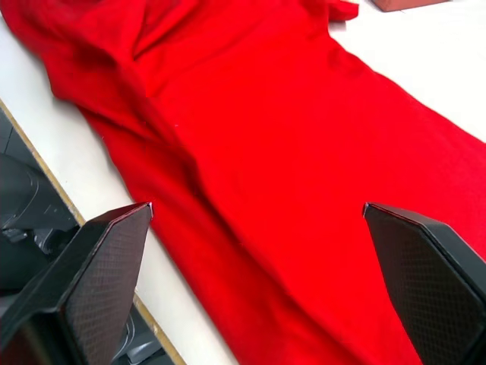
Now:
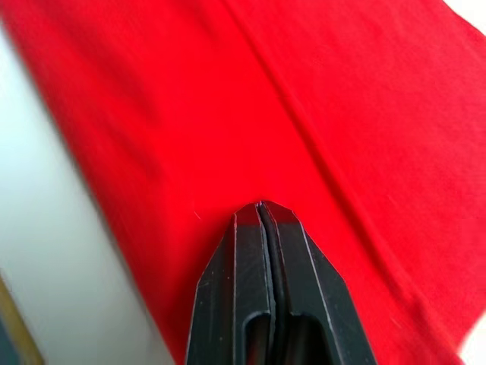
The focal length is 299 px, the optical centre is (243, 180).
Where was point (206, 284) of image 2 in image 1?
on the gripper
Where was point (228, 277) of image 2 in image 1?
on the gripper
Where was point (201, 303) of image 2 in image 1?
on the gripper
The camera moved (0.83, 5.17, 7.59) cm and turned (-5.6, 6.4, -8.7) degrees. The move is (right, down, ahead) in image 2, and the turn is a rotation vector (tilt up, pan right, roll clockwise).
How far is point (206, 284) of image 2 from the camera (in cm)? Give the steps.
Same point in image 1: it moves with the camera, so can't triangulate
Depth ≈ 6.2 cm
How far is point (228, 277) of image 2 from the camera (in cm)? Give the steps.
Same point in image 1: it moves with the camera, so can't triangulate
Depth ≈ 6.2 cm
